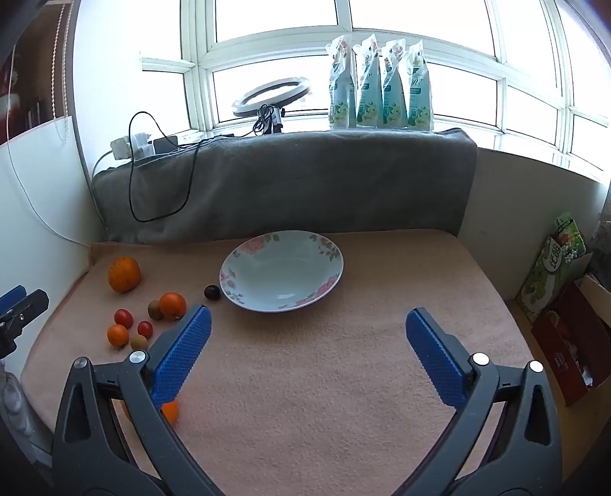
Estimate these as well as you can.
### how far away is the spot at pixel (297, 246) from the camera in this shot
It's 39.1 centimeters away.

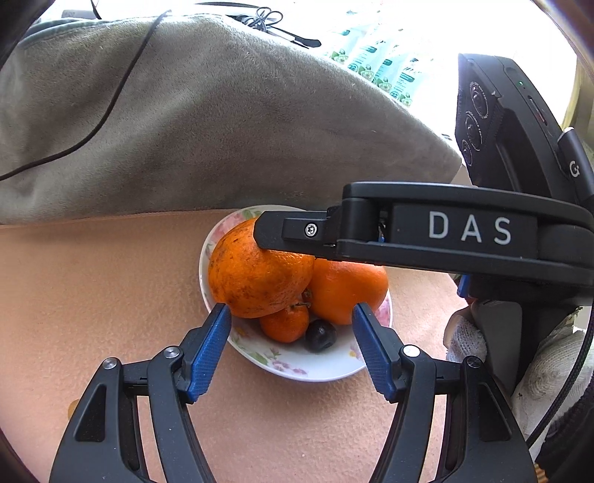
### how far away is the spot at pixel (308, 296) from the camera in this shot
It's 17.0 centimeters away.

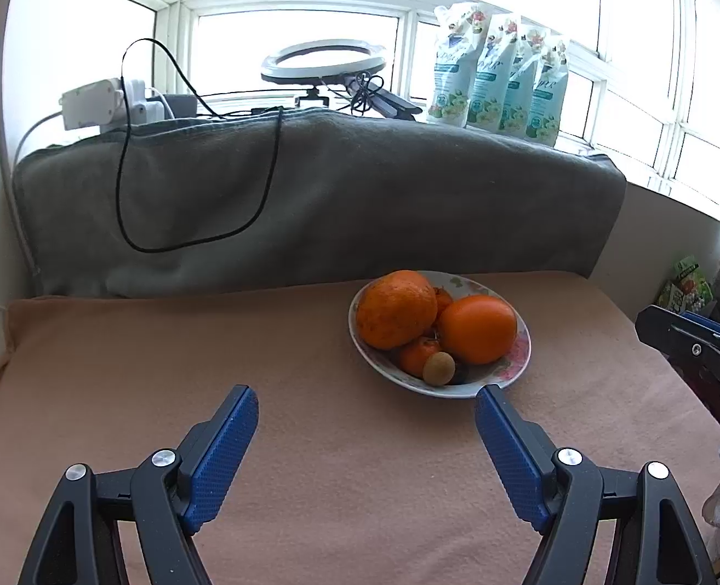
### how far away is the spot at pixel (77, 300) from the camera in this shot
It's 30.2 centimeters away.

